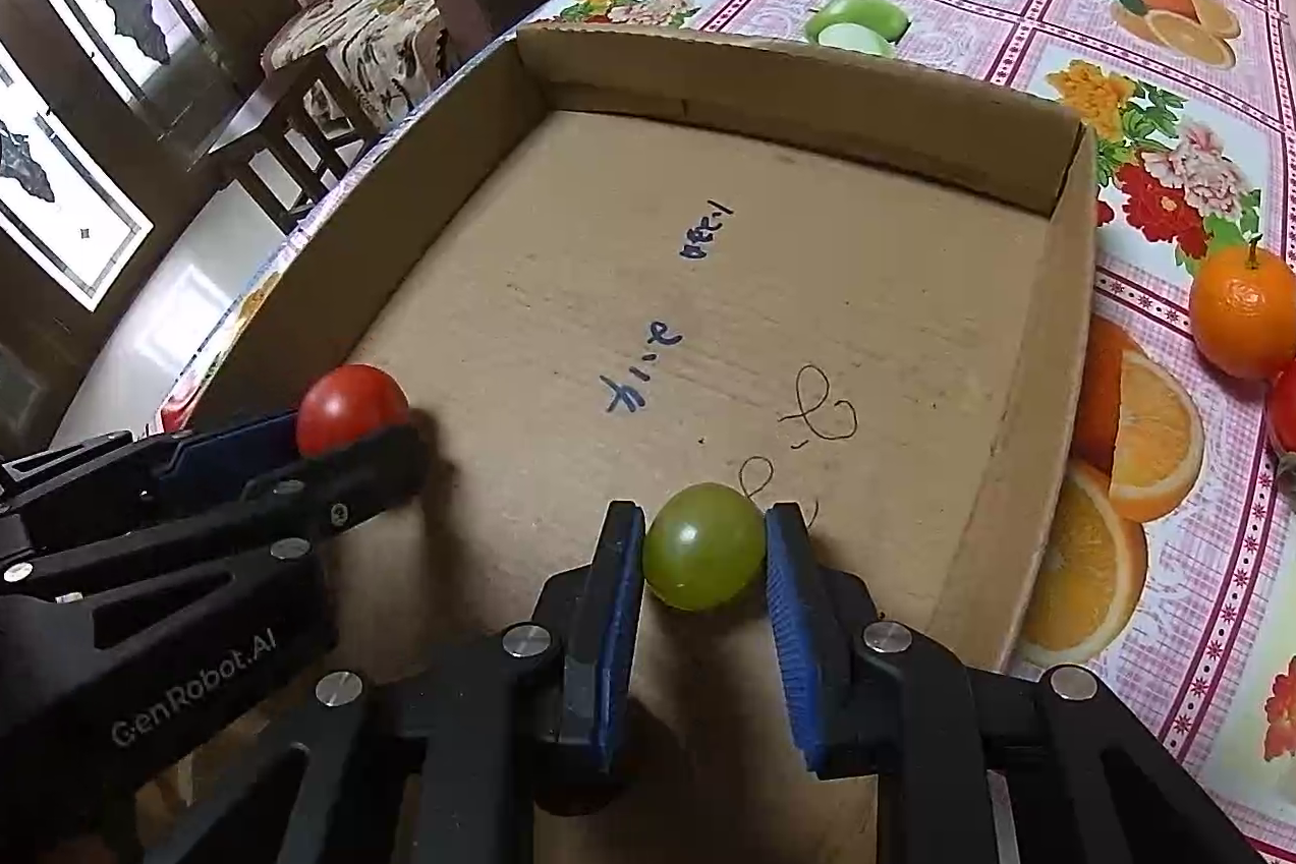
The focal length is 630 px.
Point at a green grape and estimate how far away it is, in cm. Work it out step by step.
Location: (706, 538)
Opposite edges: (656, 594), (750, 500)
Size in the image = √((750 - 656)² + (594 - 500)²) = 133 px
Actual size ≈ 2.5 cm
Distance = focal length × actual size / size in the image = 630 × 2.5 / 133 = 11.8 cm
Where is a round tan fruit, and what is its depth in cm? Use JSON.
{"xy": [1169, 29], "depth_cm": 19.2}
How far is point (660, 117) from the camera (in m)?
0.21
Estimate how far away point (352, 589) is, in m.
0.14
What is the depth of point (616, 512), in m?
0.11
